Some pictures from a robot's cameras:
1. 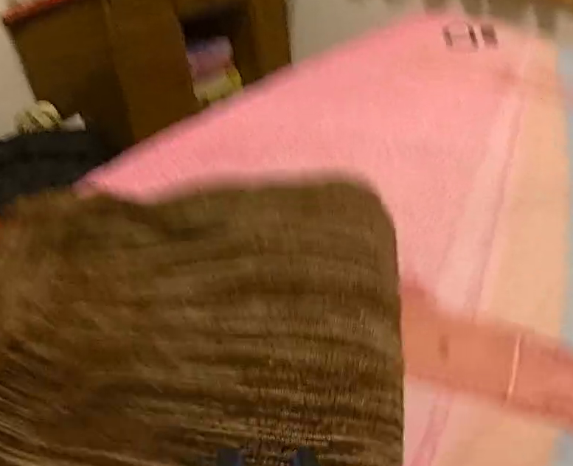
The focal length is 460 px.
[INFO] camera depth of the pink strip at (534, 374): 16.0 cm
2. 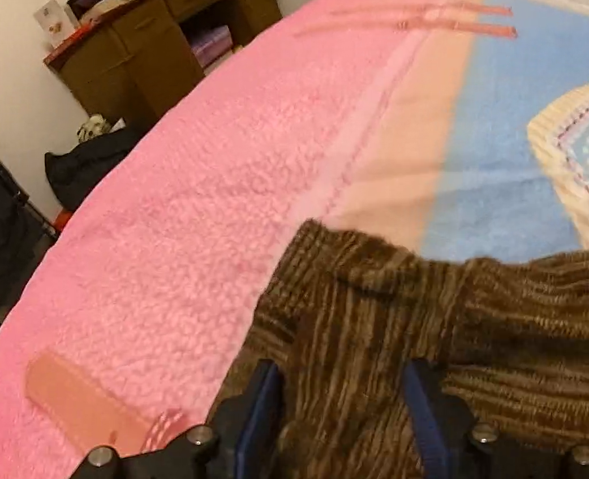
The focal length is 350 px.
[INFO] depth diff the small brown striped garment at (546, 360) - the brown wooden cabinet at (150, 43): -109.3 cm
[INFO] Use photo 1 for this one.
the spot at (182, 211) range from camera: 18.5 cm
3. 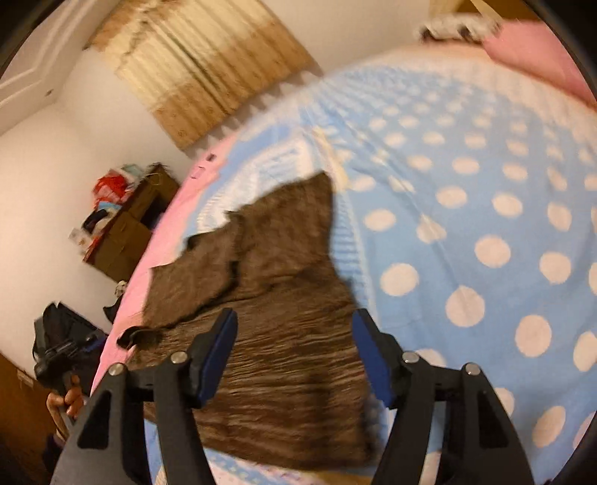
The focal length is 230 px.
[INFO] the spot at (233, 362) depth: 19.8 cm
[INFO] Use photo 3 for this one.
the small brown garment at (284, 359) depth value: 17.2 cm
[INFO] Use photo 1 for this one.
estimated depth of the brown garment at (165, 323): 14.2 cm
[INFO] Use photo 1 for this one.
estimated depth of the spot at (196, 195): 19.4 cm
